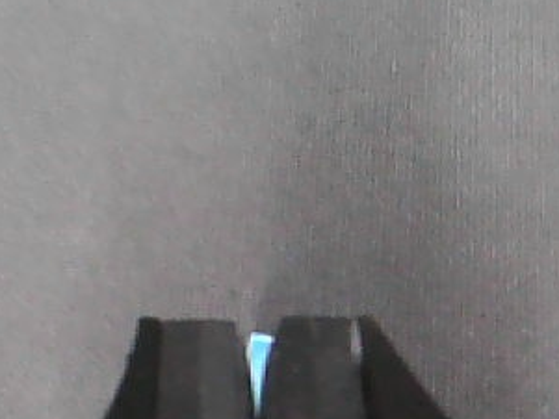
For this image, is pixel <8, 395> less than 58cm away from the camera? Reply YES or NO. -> YES
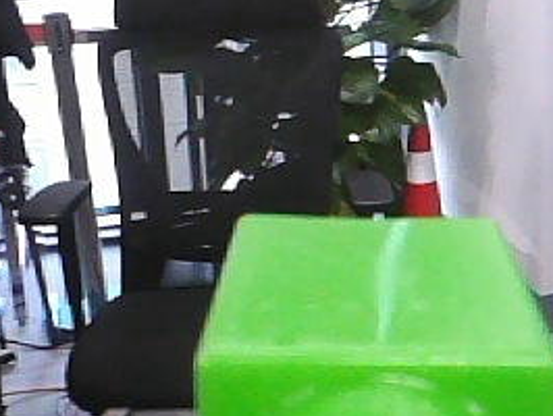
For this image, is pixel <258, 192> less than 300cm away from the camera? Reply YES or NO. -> YES
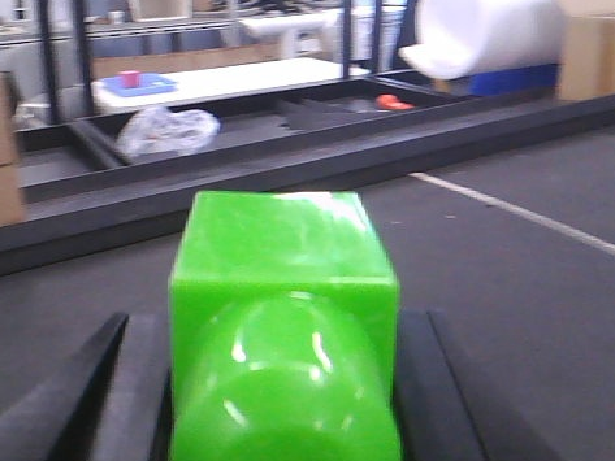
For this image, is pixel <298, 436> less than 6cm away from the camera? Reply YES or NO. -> NO
